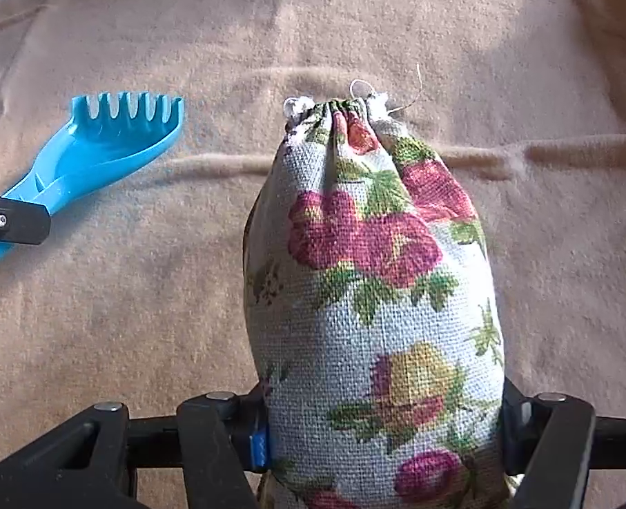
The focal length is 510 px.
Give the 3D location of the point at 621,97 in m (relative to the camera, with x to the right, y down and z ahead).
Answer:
(0.183, -0.096, 0.260)

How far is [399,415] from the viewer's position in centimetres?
9.3

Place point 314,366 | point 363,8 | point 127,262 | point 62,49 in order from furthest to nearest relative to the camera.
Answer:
point 62,49 > point 363,8 > point 127,262 > point 314,366

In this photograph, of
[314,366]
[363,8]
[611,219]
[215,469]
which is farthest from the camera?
[363,8]

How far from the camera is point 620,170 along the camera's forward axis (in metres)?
0.241

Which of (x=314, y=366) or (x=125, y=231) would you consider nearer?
(x=314, y=366)

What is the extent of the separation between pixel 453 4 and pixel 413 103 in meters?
0.098

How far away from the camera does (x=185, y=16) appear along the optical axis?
0.349 m

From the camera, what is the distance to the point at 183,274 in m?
0.260

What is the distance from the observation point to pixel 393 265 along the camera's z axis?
0.330ft

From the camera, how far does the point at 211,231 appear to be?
0.875 ft

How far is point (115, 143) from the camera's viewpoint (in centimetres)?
27.8

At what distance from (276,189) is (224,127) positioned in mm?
195

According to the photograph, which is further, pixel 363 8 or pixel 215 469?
pixel 363 8

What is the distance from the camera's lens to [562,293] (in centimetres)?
22.4

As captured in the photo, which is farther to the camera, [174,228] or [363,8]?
[363,8]

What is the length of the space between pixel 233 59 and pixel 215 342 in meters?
0.186

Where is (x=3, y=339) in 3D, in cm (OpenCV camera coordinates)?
(-18.6, 4.9, 26.3)

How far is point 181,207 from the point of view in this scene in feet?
0.911

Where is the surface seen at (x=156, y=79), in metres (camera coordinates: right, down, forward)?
(-0.109, -0.116, 0.324)

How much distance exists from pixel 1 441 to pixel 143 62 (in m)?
0.262

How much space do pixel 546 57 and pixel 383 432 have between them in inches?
11.07

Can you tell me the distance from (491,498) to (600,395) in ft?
0.466
